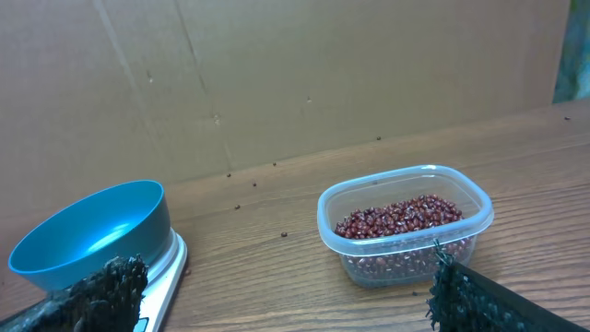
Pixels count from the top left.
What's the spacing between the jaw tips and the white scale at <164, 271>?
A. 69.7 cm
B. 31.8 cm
B
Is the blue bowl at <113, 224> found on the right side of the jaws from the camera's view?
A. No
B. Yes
A
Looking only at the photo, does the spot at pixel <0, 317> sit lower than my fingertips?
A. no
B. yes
B
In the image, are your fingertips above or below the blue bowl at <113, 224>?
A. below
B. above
A
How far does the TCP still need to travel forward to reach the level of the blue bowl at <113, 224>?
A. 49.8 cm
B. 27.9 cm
B
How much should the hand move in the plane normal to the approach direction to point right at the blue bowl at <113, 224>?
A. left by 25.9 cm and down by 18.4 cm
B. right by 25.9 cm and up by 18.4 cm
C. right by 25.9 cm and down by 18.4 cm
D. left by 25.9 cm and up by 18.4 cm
A
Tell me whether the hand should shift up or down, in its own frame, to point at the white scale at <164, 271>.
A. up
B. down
B
